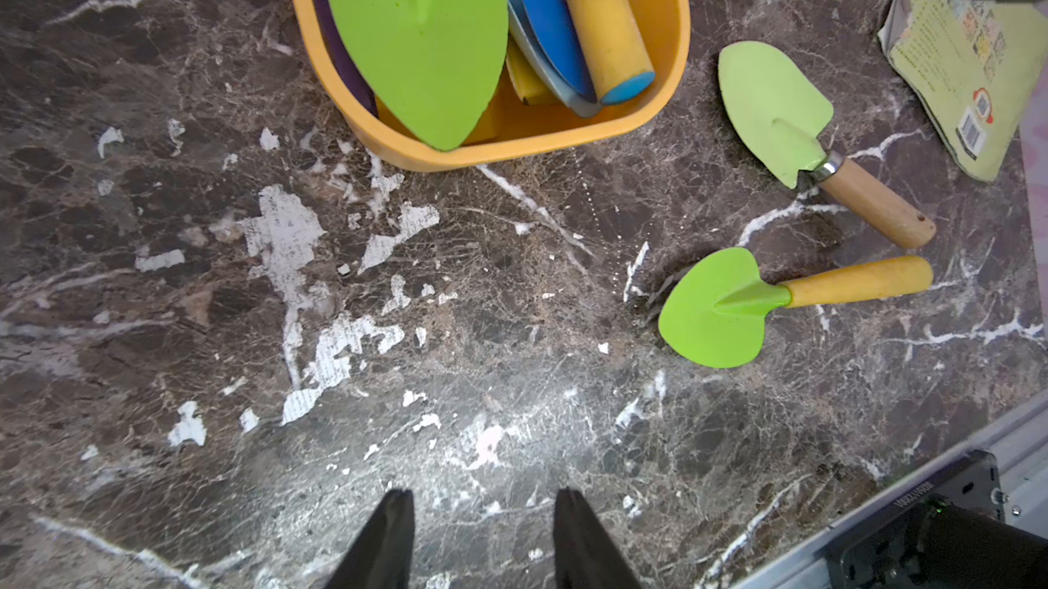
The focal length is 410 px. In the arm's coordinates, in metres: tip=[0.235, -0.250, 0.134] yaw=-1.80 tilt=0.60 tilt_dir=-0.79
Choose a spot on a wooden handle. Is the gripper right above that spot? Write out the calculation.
Wooden handle: at (881, 205)
Where the gripper would land: (402, 392)
Gap right in the picture: about 0.323 m
Gap up in the picture: about 0.102 m
Picture right, in the arm's axes = (cos(yaw), sin(yaw)) = (cos(-1.80), sin(-1.80)) = (-0.227, -0.974)
Picture up, in the arm's axes = (-sin(yaw), cos(yaw)) = (0.974, -0.227)
Move = gap right * picture right + gap up * picture up = 0.323 * (-0.227, -0.974) + 0.102 * (0.974, -0.227) = (0.026, -0.338) m
Target = tip + move = (0.235, -0.250) + (0.026, -0.338) = (0.261, -0.588) m
Distance to move = sqrt(0.026^2 + (-0.338)^2) = 0.339 m
Lined up (within 0.02 m)? 0.339 >= 0.02, so no
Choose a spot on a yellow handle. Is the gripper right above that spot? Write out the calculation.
Yellow handle: at (861, 282)
Where the gripper would land: (402, 392)
Gap right in the picture: about 0.303 m
Gap up in the picture: about 0.052 m
Picture right, in the arm's axes = (cos(yaw), sin(yaw)) = (cos(-1.80), sin(-1.80)) = (-0.227, -0.974)
Picture up, in the arm's axes = (-sin(yaw), cos(yaw)) = (0.974, -0.227)
Move = gap right * picture right + gap up * picture up = 0.303 * (-0.227, -0.974) + 0.052 * (0.974, -0.227) = (-0.018, -0.307) m
Target = tip + move = (0.235, -0.250) + (-0.018, -0.307) = (0.217, -0.557) m
Distance to move = sqrt((-0.018)^2 + (-0.307)^2) = 0.308 m
Lined up (within 0.02 m)? 0.308 >= 0.02, so no
